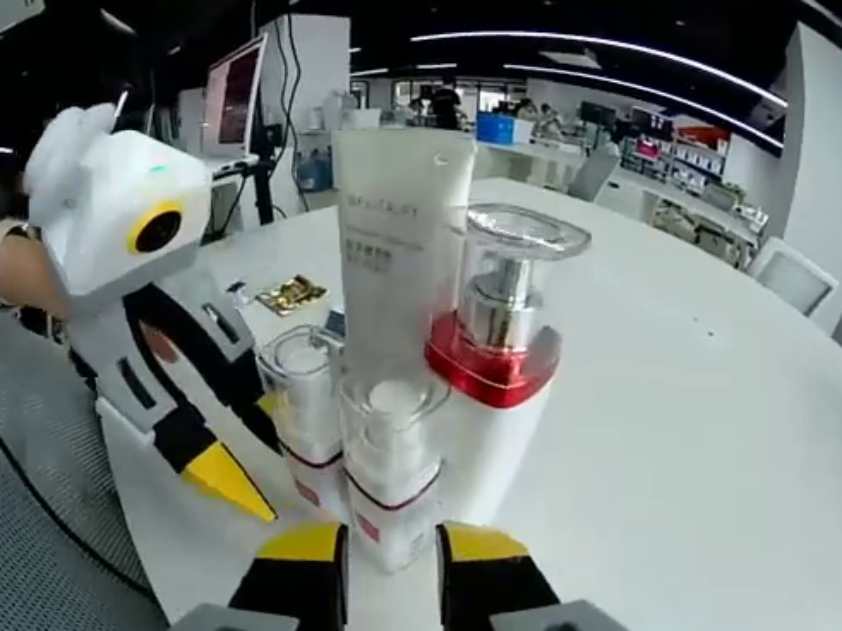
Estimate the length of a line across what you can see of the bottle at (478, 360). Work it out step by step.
True size: about 3.9 cm
Opposite edges: (426, 346), (550, 380)
Apparent size = sqrt((550 - 426)^2 + (380 - 346)^2) = 129 px
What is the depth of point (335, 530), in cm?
10.1
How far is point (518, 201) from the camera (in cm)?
77.3
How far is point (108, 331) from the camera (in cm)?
12.2
